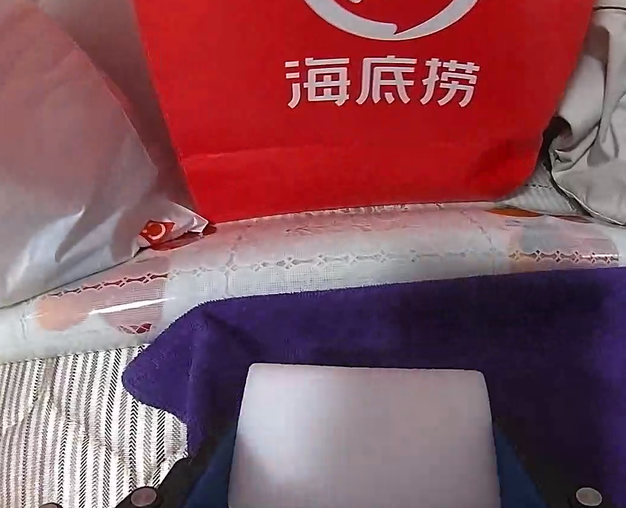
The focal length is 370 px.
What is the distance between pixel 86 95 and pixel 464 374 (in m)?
0.22

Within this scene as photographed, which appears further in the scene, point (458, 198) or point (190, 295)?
point (458, 198)

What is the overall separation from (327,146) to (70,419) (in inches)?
8.04

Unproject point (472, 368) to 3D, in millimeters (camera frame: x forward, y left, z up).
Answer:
(154, -74, -52)

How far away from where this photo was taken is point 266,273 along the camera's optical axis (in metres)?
0.16

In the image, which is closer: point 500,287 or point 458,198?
point 500,287

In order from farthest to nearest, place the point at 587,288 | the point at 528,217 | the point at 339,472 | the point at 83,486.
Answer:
the point at 528,217, the point at 587,288, the point at 83,486, the point at 339,472

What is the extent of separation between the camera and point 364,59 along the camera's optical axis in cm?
15.9

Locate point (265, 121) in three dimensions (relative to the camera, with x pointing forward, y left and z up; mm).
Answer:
(183, 26, 69)

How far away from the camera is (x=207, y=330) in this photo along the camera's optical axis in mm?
140

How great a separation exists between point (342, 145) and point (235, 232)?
0.07 m

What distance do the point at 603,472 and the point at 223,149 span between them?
0.26 meters

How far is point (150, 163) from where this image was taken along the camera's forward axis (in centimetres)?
20.8

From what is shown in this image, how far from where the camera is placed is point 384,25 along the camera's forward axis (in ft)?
0.47

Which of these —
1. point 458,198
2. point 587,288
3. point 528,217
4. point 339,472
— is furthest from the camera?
point 458,198

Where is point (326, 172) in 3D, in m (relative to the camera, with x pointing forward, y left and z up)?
(0.209, -0.007, 0.047)

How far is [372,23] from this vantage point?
14.4 centimetres

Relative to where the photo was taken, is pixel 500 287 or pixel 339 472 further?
pixel 500 287

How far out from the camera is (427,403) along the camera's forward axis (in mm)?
100

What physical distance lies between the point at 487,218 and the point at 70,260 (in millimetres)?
228

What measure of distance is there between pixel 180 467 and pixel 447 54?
7.77 inches

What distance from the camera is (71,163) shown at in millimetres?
156

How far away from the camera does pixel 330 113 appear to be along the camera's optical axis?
0.18 m
